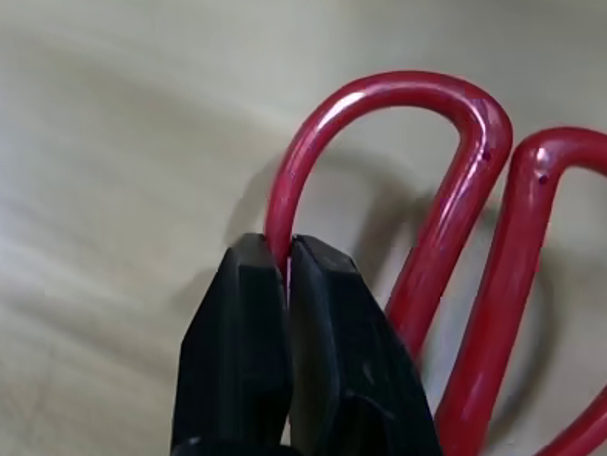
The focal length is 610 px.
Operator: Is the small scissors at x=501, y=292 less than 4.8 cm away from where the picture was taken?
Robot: no
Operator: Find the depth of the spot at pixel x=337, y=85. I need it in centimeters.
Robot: 18.1 cm
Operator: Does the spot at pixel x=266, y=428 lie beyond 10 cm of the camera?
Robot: no
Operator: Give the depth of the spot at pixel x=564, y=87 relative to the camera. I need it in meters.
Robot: 0.188 m
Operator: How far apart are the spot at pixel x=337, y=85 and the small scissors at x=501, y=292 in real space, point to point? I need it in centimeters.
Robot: 8.7 cm
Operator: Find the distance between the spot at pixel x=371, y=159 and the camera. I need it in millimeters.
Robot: 175 mm
